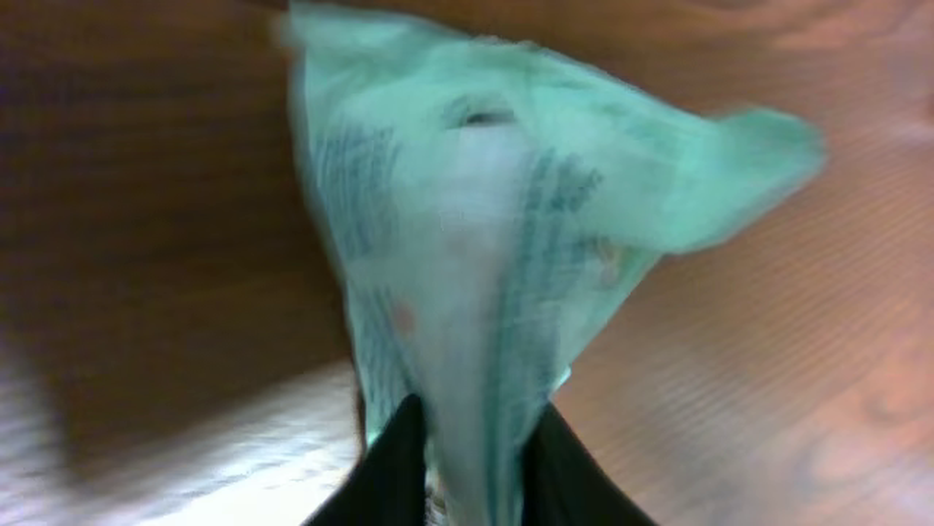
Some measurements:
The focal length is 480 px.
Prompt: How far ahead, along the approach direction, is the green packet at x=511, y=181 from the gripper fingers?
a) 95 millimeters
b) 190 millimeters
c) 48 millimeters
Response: c

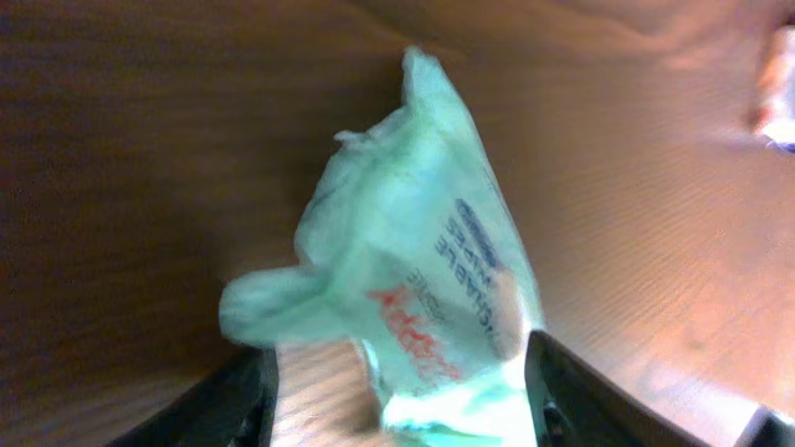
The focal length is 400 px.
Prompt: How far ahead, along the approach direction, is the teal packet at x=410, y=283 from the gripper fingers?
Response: 13 millimeters.

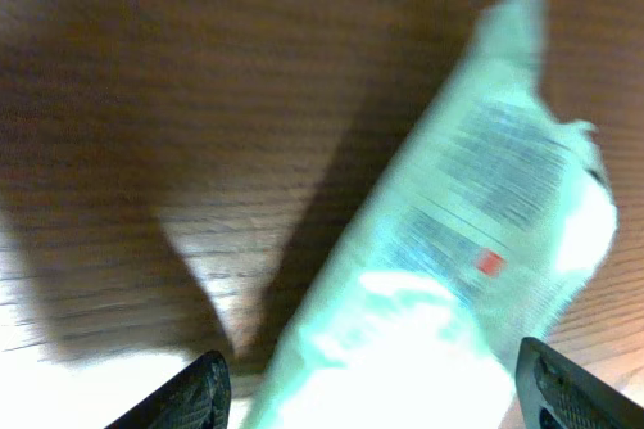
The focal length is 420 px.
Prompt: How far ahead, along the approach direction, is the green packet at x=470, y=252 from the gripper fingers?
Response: 21 millimeters.

